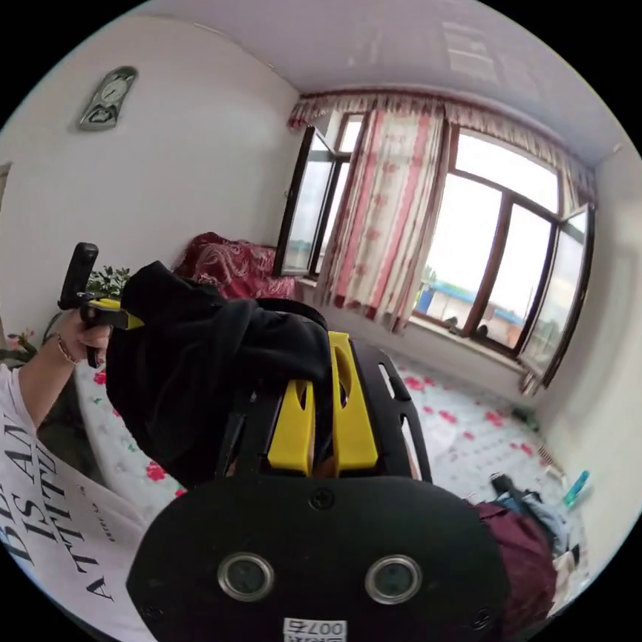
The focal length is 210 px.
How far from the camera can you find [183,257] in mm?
1482

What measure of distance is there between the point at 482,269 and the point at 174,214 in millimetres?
2738

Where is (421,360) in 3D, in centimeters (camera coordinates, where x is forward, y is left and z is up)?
(188.6, -99.4, -36.9)

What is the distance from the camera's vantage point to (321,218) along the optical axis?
222.5cm

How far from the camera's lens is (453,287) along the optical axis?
5.872ft

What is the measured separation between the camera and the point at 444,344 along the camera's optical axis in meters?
1.774

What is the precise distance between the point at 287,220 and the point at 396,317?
1318mm

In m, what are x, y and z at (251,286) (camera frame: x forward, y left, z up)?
(1.699, 0.582, 0.302)

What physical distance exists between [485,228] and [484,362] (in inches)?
50.41

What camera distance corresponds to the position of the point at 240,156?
5.049ft

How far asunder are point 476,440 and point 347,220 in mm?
2059

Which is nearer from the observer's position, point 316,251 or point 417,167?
point 417,167

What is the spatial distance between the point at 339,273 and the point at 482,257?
1.427 m

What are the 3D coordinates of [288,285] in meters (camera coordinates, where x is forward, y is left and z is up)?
(2.117, 0.334, 0.370)

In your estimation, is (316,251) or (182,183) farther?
(316,251)

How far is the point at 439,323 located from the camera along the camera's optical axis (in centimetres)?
188.1

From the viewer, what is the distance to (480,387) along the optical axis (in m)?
1.647

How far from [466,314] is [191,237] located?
2.613m

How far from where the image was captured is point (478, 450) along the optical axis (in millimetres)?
899

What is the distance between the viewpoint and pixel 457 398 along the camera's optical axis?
1.448 m

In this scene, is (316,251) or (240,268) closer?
(240,268)
